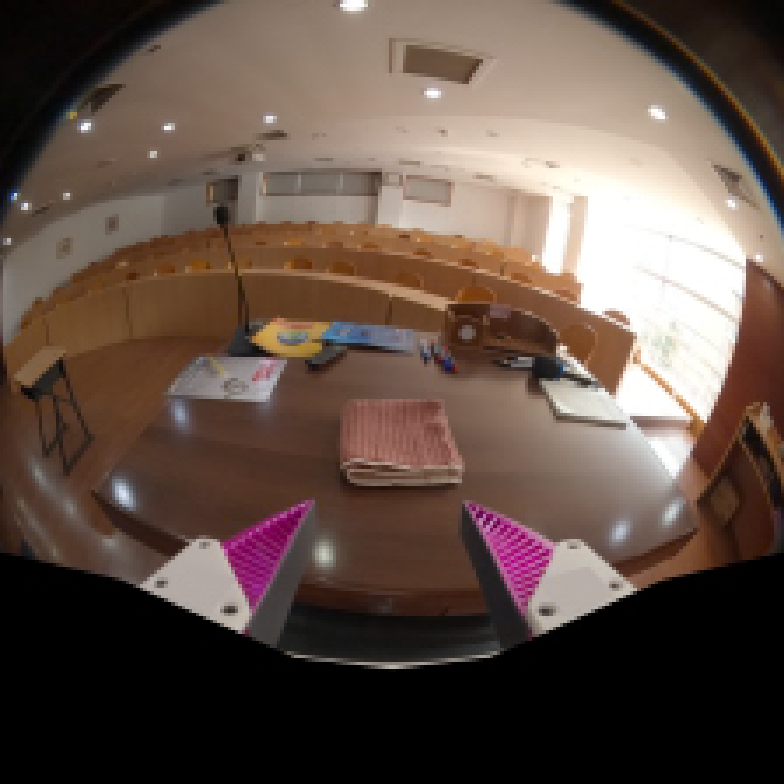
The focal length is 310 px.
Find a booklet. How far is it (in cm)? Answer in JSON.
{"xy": [243, 379], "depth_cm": 66.8}
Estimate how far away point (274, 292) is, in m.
2.662
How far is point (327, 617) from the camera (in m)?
0.933
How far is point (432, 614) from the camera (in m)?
0.338
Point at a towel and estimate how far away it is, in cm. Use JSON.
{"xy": [383, 442], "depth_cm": 49.3}
